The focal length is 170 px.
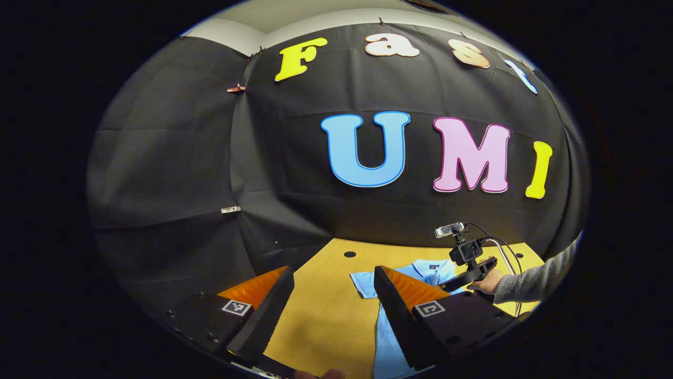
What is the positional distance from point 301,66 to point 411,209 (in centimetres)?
91.1

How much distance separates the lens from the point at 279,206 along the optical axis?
79.6 centimetres

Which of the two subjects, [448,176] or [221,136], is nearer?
[448,176]

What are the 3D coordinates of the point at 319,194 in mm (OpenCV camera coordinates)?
(-65, 9, 726)

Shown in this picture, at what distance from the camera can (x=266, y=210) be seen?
2.522 ft

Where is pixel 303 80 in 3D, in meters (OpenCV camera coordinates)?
(-0.148, -0.590, 0.611)

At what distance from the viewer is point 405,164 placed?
564 mm

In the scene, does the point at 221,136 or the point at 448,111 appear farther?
the point at 221,136

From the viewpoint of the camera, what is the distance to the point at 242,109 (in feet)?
2.299

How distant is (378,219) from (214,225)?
2.437ft

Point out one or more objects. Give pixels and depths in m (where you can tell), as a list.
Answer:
- shirt (389, 337)
- table (326, 316): 0.325 m
- grey sleeve (531, 281)

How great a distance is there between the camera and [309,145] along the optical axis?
0.675m

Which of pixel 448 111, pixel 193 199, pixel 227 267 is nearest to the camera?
pixel 448 111

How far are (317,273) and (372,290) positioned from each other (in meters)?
0.207

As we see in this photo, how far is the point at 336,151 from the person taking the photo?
641mm

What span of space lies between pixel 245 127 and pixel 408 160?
778 millimetres

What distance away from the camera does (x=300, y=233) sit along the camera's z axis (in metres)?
0.820

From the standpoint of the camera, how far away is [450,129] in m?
0.464
